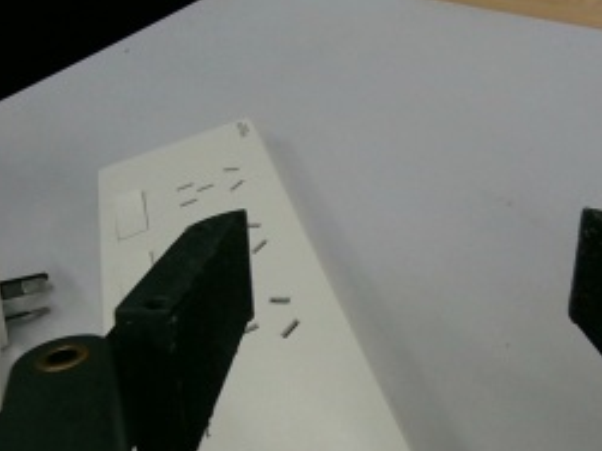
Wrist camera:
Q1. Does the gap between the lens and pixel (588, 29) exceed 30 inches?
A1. No

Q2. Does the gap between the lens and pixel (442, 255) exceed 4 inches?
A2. Yes

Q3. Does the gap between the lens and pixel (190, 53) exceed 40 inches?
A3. No

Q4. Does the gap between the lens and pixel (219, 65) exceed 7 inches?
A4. Yes

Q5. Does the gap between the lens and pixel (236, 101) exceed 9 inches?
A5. Yes

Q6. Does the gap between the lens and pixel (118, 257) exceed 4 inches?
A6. Yes

